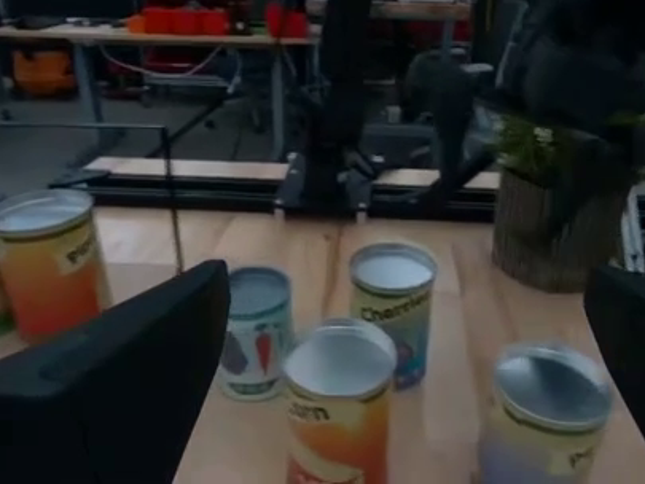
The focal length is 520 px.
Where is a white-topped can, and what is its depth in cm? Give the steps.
Position in the image: (551, 402)
Opposite edges: (488, 413), (609, 413)
Apparent size = 609 - 488 = 121 px
Actual size ≈ 6.5 cm
Depth = focal length · actual size / apparent size = 520 · 6.5 / 121 = 27.9 cm
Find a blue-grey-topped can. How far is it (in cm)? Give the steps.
Position in the image: (258, 338)
Opposite edges: (250, 400), (266, 268)
Apparent size = √((266 - 250)² + (400 - 268)²) = 133 px
Actual size ≈ 10.2 cm
Depth = focal length · actual size / apparent size = 520 · 10.2 / 133 = 39.9 cm
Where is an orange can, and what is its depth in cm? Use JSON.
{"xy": [42, 230], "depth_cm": 34.2}
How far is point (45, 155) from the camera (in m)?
3.355
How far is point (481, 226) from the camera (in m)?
0.695
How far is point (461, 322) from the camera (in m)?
0.503
